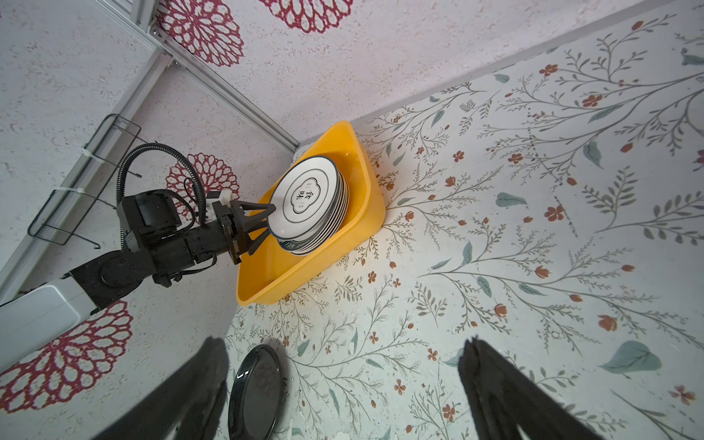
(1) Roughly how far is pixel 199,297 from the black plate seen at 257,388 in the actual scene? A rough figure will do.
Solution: 12 inches
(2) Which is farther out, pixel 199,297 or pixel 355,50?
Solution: pixel 199,297
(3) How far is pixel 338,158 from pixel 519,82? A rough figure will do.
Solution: 13 inches
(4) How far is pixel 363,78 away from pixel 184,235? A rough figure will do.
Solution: 17 inches
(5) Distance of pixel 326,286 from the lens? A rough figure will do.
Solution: 17 inches
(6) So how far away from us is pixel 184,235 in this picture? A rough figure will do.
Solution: 16 inches
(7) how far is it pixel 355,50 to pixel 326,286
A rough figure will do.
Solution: 16 inches
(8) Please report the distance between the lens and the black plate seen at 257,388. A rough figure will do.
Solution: 17 inches
